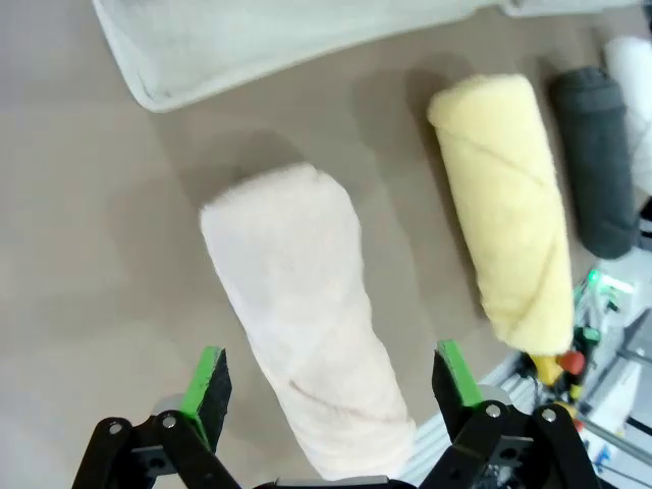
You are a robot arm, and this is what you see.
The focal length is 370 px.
In terms of distance to the camera, which is greater: pixel (69,361) or pixel (428,45)?
pixel (428,45)
Distance of pixel (43,23) from the lens, in m?
0.150 metres
Relative to the camera, is pixel (126,78) farther off than pixel (389,315)?
no
Who's farther from the camera here, pixel (608,155) or pixel (226,128)?
pixel (608,155)
Estimate the true distance between pixel (608,155) and pixel (43,23). (Unit: m)
0.473 metres
Tell me how far it is between pixel (389,315) and pixel (428,45). (Unit: m)
0.213 metres
